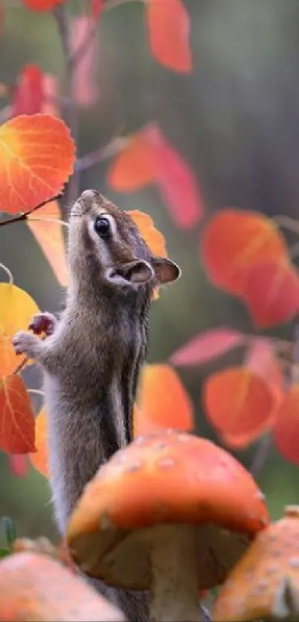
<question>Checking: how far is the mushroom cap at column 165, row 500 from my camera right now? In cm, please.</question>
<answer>52.9 centimetres</answer>
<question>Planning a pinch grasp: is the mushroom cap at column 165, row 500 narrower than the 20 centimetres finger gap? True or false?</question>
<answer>True</answer>
